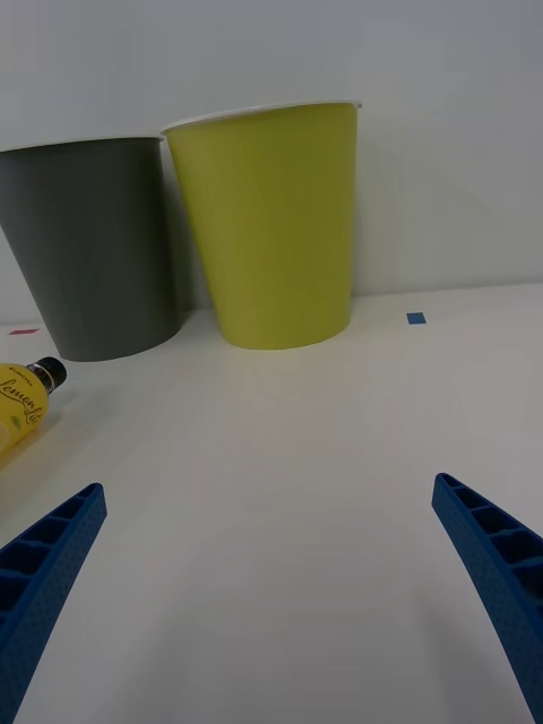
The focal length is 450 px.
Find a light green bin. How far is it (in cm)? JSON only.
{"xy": [276, 226], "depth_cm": 42.4}
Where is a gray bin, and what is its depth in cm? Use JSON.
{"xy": [101, 243], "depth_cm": 46.5}
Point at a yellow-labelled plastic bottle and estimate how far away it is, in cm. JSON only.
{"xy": [19, 410], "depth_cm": 34.5}
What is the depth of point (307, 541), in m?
0.24
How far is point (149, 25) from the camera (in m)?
0.51
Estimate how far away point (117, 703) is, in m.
0.17
